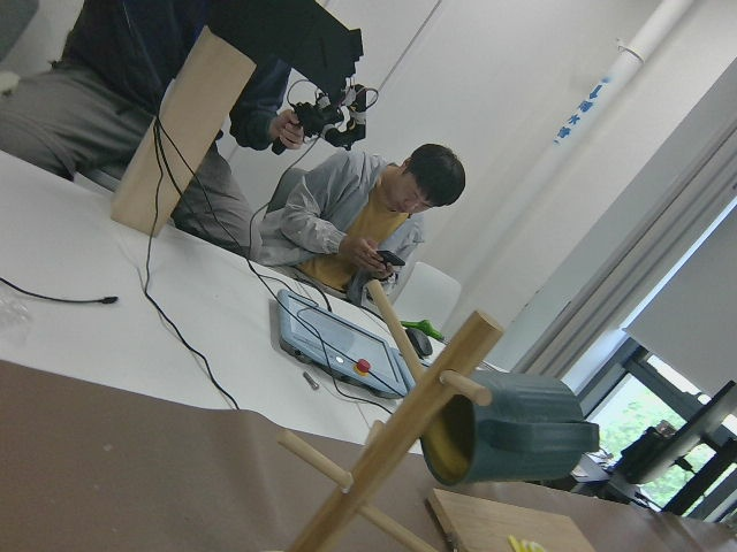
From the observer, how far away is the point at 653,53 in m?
2.636

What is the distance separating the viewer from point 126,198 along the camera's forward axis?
1041mm

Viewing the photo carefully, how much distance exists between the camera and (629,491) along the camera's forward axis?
139.1cm

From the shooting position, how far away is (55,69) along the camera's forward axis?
1.266 metres

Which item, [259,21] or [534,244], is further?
[534,244]

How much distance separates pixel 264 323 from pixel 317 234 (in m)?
0.790

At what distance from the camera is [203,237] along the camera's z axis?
1318 millimetres

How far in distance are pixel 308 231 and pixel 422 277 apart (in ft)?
2.630

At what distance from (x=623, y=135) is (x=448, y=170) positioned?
1.370 m

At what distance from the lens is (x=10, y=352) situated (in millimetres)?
625

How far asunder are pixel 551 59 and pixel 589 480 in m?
2.260

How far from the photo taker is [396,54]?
2.478m

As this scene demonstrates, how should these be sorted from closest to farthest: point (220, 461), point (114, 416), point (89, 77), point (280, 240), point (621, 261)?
point (114, 416) < point (220, 461) < point (621, 261) < point (89, 77) < point (280, 240)

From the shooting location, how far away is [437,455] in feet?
1.333

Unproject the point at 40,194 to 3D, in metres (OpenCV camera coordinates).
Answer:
(-0.594, -0.153, 0.966)

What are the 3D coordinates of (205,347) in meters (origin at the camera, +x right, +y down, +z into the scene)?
(-0.267, 0.113, 0.876)

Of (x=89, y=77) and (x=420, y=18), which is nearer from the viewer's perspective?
(x=89, y=77)

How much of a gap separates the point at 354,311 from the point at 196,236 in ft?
1.477

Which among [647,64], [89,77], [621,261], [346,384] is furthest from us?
[647,64]

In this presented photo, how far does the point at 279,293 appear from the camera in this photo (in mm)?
1167

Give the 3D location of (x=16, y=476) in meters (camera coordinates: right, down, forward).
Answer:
(-0.254, 0.143, 0.384)

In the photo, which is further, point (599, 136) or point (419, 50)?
point (599, 136)

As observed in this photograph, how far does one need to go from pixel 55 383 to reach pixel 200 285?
57.8cm
